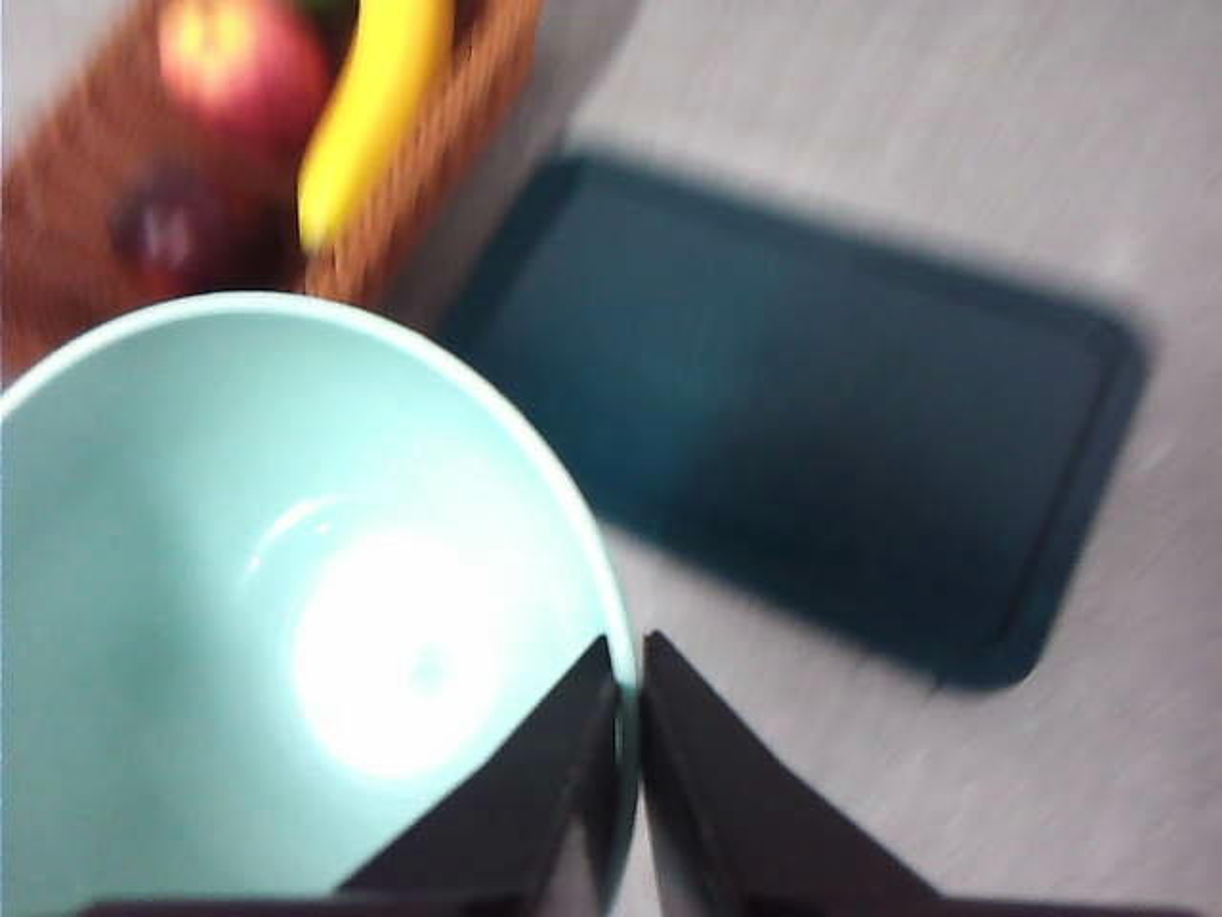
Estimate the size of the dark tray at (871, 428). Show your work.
Real span ≈ 26.5 cm
Edge pixels: (474, 279), (1089, 519)
Span in the image = √((1089 − 474)² + (519 − 279)²) = 660 px
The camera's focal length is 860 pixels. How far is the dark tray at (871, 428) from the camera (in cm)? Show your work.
Depth = focal length × real span / span in the image = 860 × 26.5 / 660 = 34.5 cm
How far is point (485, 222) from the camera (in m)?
0.401
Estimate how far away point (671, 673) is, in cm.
10.7
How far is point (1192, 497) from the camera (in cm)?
30.5
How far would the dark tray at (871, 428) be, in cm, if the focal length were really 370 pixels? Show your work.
Depth = focal length × real span / span in the image = 370 × 26.5 / 660 = 14.9 cm
